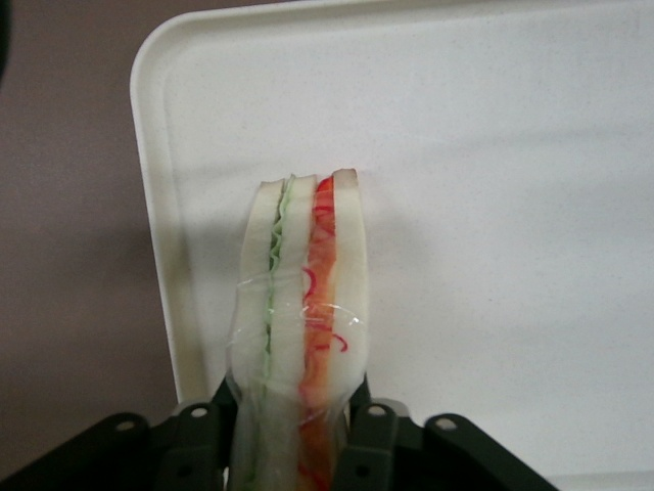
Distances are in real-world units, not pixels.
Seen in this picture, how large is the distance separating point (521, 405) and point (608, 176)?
0.411ft

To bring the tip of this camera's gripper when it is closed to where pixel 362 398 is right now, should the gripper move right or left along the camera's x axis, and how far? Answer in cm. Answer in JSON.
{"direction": "right", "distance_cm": 2.2}

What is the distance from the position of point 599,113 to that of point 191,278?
216 millimetres

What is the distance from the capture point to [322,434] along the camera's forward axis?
0.114 metres

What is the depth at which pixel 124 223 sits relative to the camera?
0.201m

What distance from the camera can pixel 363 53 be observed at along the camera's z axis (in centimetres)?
18.6

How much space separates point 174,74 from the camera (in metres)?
0.188

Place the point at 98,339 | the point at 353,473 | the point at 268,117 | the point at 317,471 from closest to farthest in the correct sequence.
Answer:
the point at 353,473 → the point at 317,471 → the point at 268,117 → the point at 98,339

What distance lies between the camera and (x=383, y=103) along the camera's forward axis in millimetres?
189

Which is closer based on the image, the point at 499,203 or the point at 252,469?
the point at 252,469

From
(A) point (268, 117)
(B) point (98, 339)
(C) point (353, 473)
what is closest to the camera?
(C) point (353, 473)

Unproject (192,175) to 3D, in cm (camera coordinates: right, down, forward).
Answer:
(-6.8, -3.7, 19.5)

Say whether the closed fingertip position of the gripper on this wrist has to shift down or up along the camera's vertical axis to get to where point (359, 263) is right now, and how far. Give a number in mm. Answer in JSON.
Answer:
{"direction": "up", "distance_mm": 48}

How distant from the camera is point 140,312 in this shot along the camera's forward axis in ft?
0.683

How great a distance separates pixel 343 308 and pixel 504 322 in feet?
0.379

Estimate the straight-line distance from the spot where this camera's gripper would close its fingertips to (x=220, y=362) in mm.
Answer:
64

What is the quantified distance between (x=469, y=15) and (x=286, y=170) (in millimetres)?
111

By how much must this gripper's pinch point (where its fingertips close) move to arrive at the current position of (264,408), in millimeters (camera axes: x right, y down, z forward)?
(-7, -5, -46)

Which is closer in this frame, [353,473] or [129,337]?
[353,473]

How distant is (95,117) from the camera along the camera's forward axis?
0.635 ft

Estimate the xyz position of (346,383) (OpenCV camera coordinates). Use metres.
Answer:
(0.005, 0.040, 0.121)

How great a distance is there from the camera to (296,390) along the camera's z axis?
0.119m

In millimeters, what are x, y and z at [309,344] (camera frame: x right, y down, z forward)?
(-6, 29, 124)

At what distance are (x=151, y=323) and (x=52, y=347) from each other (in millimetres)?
57

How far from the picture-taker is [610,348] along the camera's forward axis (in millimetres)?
206

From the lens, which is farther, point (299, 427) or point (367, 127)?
point (367, 127)

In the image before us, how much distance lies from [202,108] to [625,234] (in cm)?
21.8
